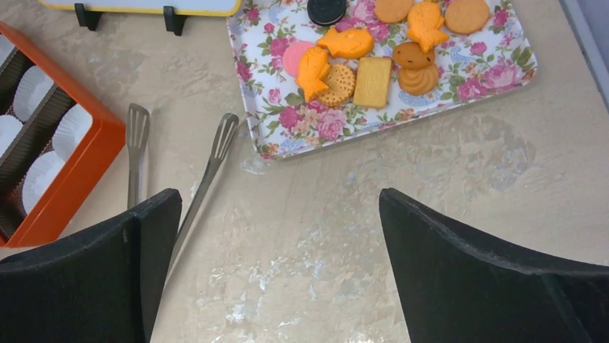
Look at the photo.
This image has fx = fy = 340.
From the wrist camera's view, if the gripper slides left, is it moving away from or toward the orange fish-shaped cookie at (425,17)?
Away from.
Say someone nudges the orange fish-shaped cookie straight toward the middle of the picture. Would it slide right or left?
Left.
